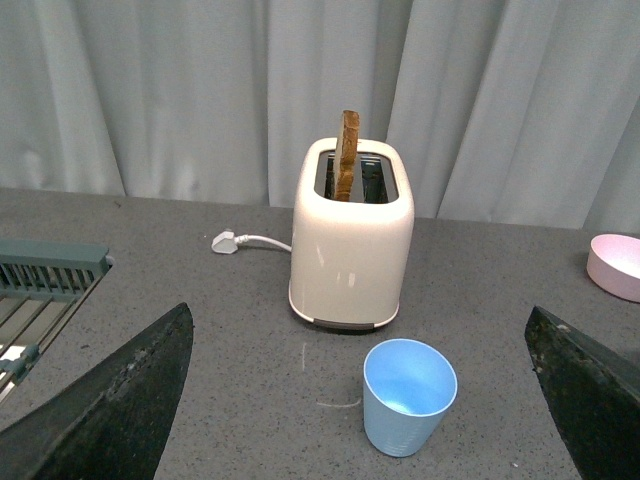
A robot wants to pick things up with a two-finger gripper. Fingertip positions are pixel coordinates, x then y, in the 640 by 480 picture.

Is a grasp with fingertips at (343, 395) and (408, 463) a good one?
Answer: No

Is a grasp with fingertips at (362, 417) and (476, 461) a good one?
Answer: No

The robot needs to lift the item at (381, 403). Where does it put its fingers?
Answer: [[350, 399], [444, 446]]

